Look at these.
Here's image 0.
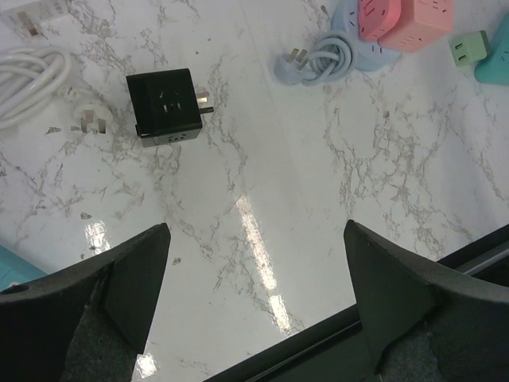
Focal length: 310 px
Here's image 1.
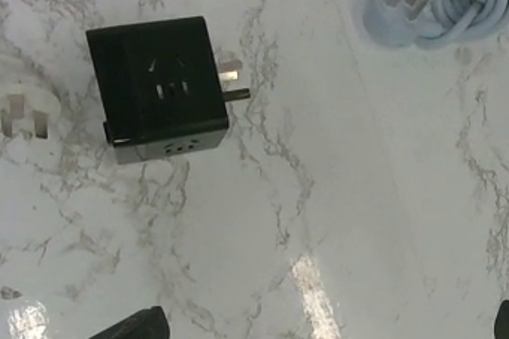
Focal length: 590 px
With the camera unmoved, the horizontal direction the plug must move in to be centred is right.
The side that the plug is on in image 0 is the left.
